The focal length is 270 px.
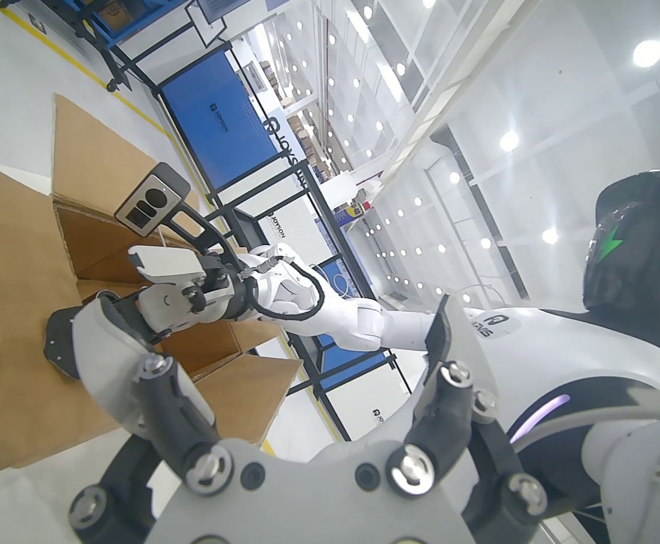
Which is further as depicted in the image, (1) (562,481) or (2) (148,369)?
(1) (562,481)

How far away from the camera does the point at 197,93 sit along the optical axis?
3.138m

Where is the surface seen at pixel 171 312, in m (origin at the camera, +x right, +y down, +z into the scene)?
(-0.132, 0.034, 0.213)

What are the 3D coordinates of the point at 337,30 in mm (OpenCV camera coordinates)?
(123, -4020, 4475)

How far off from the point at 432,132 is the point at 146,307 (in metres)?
5.891

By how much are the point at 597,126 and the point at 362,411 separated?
448.7 centimetres

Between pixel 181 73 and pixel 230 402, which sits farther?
pixel 181 73

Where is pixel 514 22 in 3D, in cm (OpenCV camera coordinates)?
(224.3, -303.7, 321.3)

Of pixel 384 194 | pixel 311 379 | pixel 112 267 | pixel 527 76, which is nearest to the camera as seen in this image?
pixel 112 267

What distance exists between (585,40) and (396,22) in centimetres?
242.1

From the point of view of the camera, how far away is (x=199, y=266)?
17.8 cm

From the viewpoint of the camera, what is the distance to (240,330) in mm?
552

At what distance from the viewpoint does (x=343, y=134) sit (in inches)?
230.97

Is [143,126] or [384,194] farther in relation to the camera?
[384,194]

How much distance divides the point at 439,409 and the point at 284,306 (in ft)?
0.943

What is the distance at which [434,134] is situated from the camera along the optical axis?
5242 millimetres

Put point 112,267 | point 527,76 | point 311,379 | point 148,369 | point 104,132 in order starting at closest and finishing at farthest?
point 148,369, point 104,132, point 112,267, point 311,379, point 527,76

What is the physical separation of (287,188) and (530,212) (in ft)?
13.074

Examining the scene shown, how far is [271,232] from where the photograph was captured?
11.018ft

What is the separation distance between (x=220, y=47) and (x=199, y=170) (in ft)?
4.673

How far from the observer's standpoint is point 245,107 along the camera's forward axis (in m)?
3.188

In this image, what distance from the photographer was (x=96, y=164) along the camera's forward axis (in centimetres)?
30.2

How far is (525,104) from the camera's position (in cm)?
379.2
